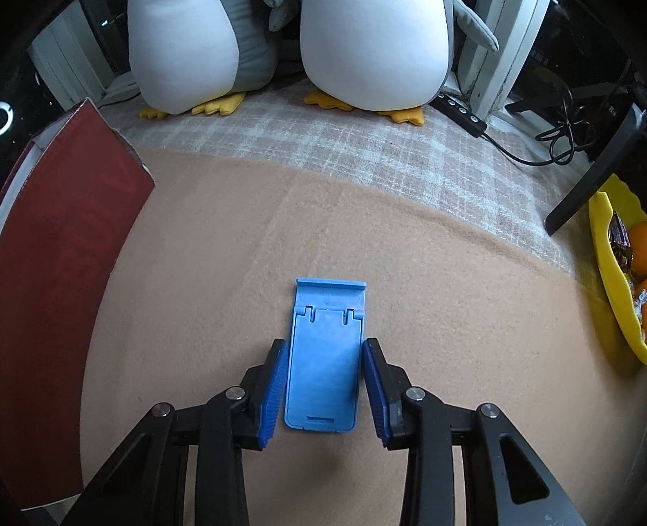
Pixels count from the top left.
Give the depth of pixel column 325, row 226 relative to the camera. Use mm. 149 millimetres or so.
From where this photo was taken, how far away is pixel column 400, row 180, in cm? 16.3 centimetres or so.
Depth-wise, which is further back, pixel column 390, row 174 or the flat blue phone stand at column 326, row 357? Pixel column 390, row 174 is the farther one.
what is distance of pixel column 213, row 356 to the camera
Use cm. I'd say 12.3 centimetres.
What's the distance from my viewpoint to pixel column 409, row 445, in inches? That's 2.3 inches.
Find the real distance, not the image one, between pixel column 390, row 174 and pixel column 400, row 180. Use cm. Looks like 0.8 centimetres.
